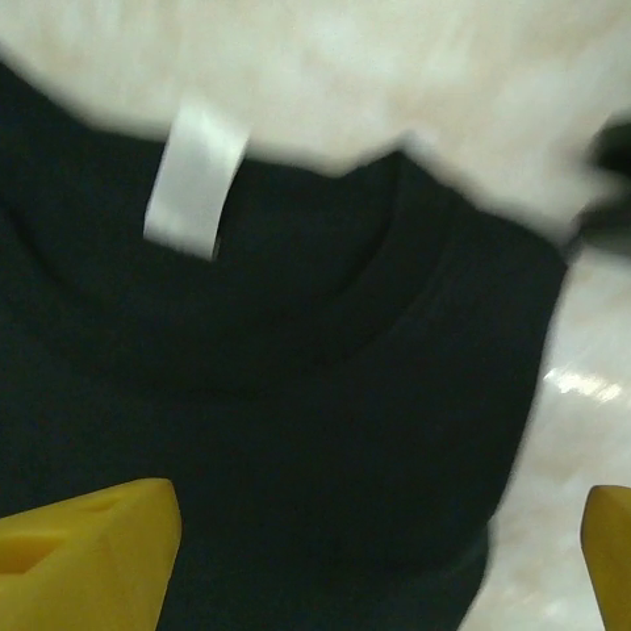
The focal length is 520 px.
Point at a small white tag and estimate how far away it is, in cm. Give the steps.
Pixel: (205, 145)
Edges: (159, 168), (229, 188)
Apparent span = sqrt((229 - 159)^2 + (188 - 168)^2) = 73 px
Physical span ≈ 2.6 cm
Distance from the camera = focal length * physical span / apparent span = 520 * 2.6 / 73 = 18.5 cm
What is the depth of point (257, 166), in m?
0.189
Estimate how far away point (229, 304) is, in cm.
18.1
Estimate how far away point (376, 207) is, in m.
0.185
